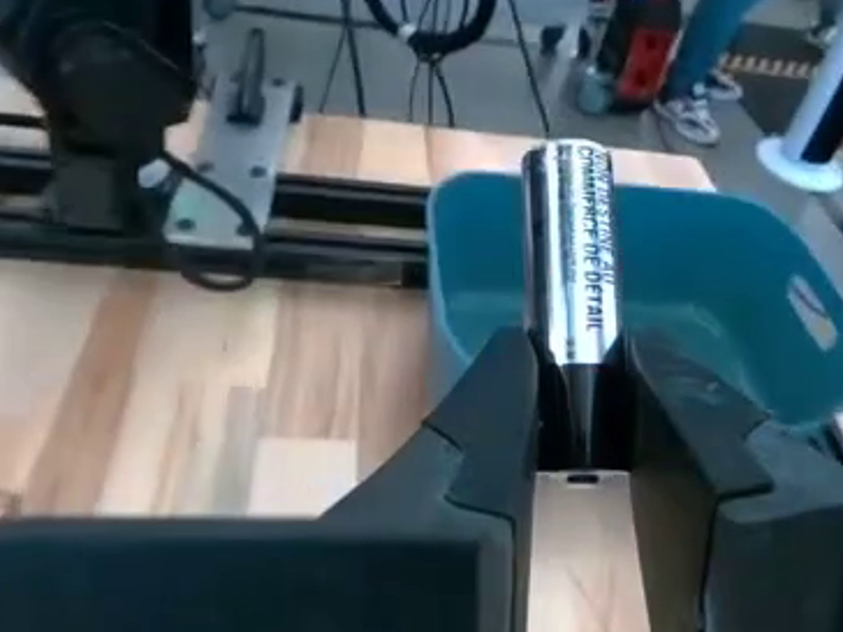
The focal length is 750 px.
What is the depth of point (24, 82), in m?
0.32
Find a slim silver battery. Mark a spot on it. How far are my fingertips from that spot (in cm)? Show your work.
Where the fingertips would meet: at (561, 366), depth ~ 10.9 cm
Slim silver battery: at (563, 167), depth ~ 11.6 cm
Forward = object depth - fingertip depth = 11.6 - 10.9 = 0.7 cm
Right of the fingertips ~ 0.1 cm
Down from the fingertips ~ -2.9 cm
Total distance = sqrt(forward**2 + right**2 + down**2) = sqrt(0.7**2 + 0.1**2 + (-2.9)**2) = 3.0 cm
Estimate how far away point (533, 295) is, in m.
0.11
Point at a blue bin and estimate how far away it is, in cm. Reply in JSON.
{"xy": [730, 288], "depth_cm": 43.7}
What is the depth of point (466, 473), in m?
0.07
